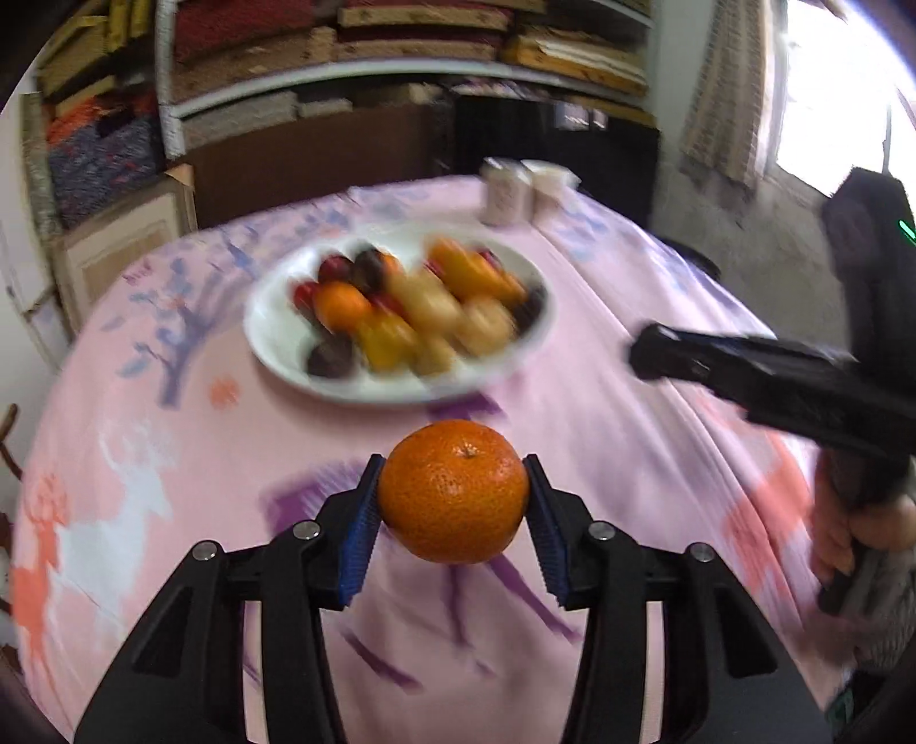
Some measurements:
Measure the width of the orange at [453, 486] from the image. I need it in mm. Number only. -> 45
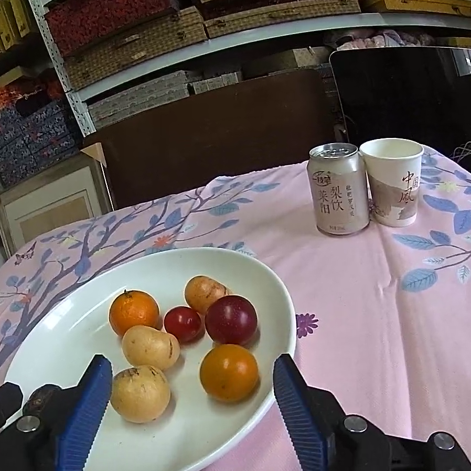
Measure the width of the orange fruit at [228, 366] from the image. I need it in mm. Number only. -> 37
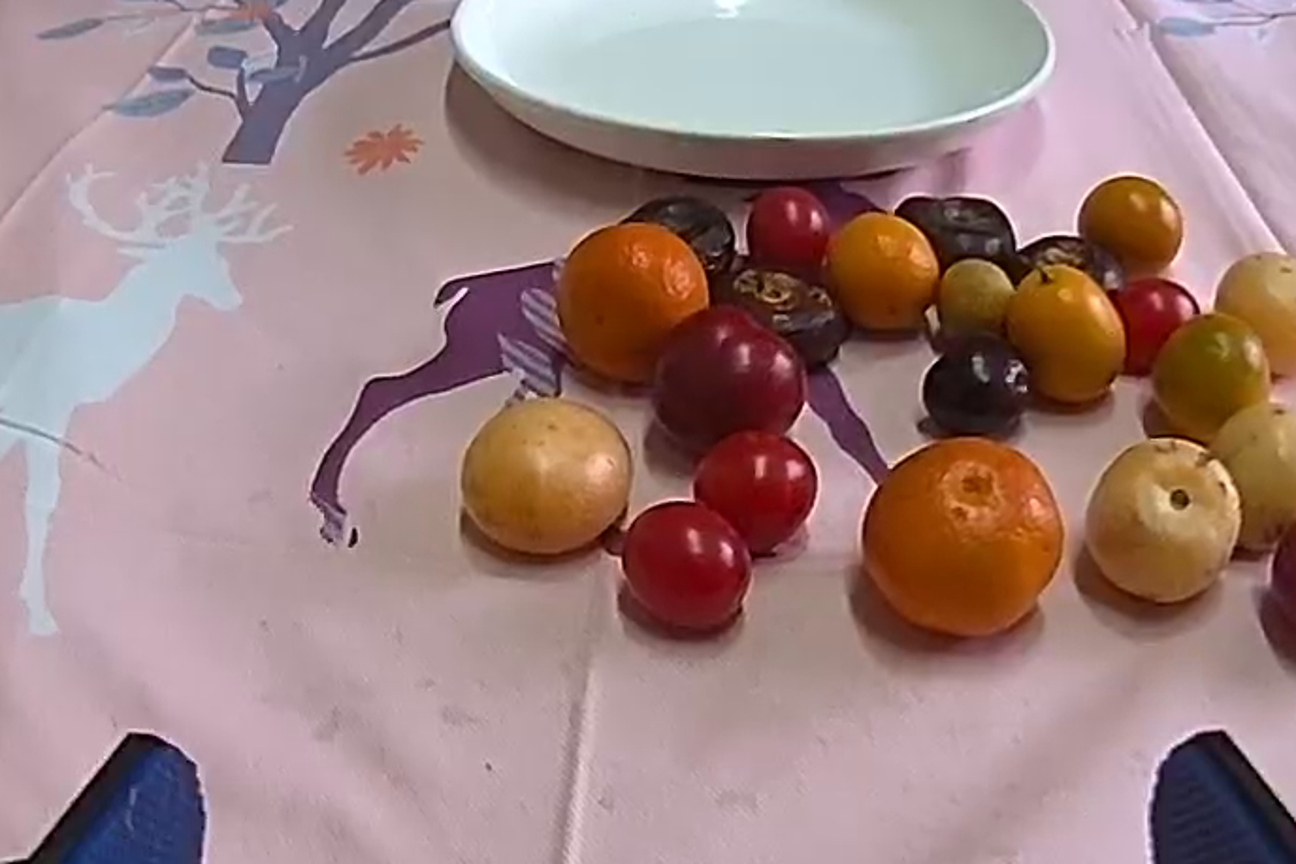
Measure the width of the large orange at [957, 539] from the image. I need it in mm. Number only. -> 46
